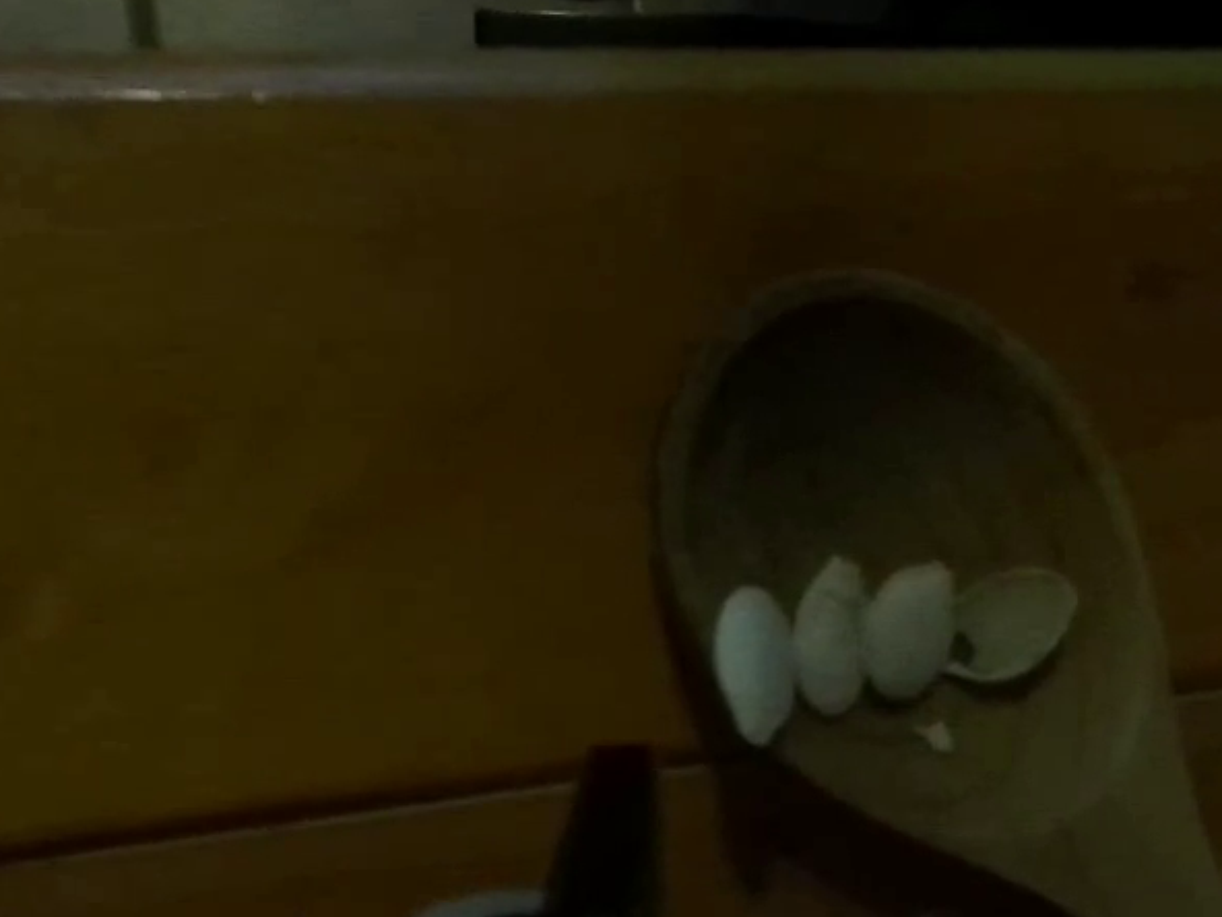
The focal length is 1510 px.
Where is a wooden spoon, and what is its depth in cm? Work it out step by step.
Location: (876, 440)
Edges: (811, 783), (1165, 658)
Size in pixels = √((1165 - 811)² + (783 - 658)²) = 375 px
Real size ≈ 4.8 cm
Distance = focal length · real size / size in pixels = 1510 · 4.8 / 375 = 19.3 cm
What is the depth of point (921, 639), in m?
0.184
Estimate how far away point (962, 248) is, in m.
0.192
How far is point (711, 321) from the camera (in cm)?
18.2
